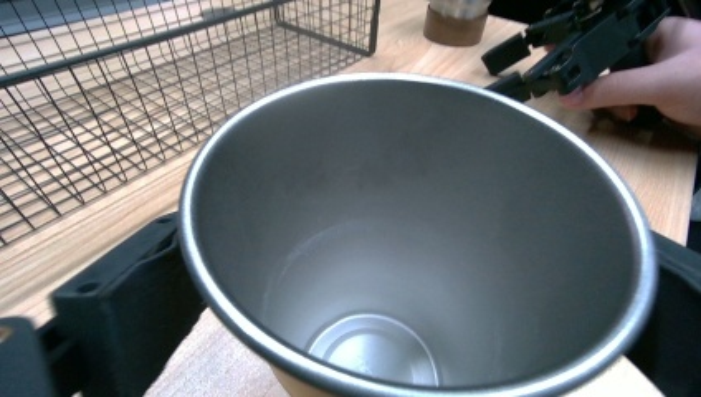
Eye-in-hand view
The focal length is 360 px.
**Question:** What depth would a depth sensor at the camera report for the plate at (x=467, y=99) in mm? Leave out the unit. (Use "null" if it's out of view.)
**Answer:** null

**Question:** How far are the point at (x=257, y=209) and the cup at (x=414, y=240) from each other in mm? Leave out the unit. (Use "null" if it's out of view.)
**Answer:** 63

